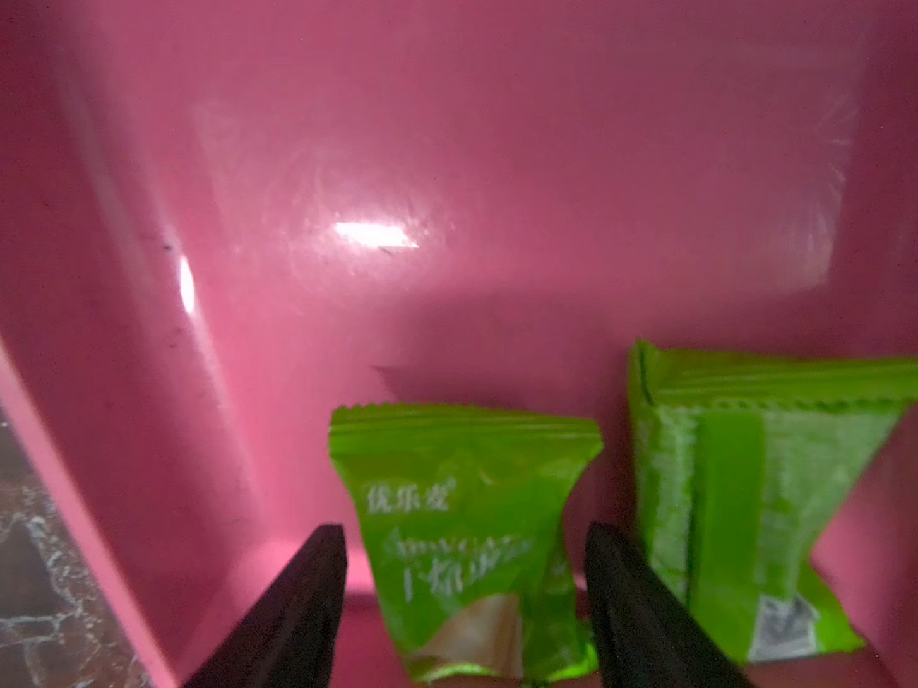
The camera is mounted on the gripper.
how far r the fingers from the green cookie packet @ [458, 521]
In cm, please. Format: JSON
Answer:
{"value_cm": 2}
